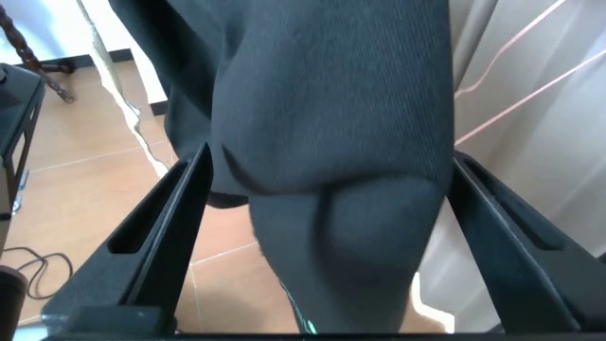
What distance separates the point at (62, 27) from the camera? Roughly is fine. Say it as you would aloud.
Two hundred four centimetres
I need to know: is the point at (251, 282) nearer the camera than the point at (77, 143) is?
Yes
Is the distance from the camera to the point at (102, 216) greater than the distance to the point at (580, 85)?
Yes
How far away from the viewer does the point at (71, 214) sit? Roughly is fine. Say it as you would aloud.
One hundred thirty-nine centimetres
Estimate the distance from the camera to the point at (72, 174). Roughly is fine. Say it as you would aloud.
One hundred fifty-six centimetres
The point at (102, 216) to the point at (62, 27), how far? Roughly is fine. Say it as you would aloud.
One hundred fifty-four centimetres
